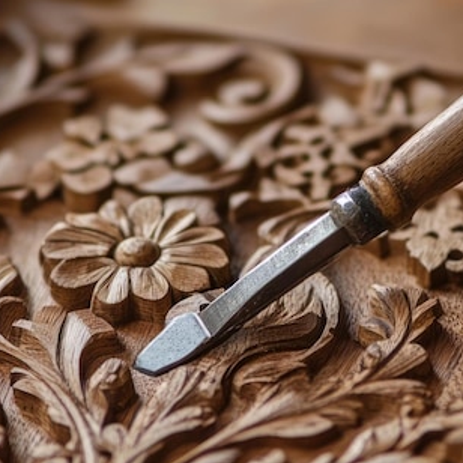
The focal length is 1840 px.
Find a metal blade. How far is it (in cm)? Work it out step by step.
Location: (247, 296)
Edge pixels: (139, 370), (344, 226)
Size in pixels = sqrt((344 - 139)**2 + (370 - 226)**2) = 251 px
Physical size ~ 5.2 cm
Depth = focal length * physical size / size in pixels = 1840 * 5.2 / 251 = 38.1 cm
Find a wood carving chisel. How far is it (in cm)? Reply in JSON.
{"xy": [397, 185], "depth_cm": 37.4}
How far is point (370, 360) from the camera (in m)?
0.38
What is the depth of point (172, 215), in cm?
42.1
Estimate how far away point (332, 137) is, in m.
0.45
